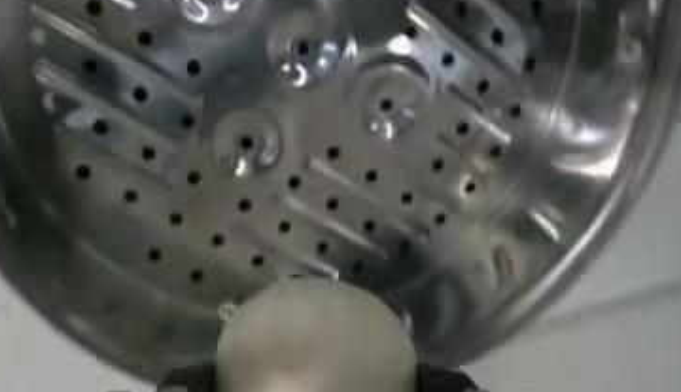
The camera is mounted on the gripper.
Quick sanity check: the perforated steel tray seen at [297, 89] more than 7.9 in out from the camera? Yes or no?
Yes.
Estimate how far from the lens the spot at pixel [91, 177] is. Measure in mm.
288 mm.
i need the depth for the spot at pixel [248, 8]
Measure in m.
0.284 m.
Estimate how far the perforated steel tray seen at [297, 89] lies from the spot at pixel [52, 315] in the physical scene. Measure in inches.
6.0 in.
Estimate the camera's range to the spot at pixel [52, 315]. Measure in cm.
22.8 cm.
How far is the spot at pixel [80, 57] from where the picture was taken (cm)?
27.0 cm.
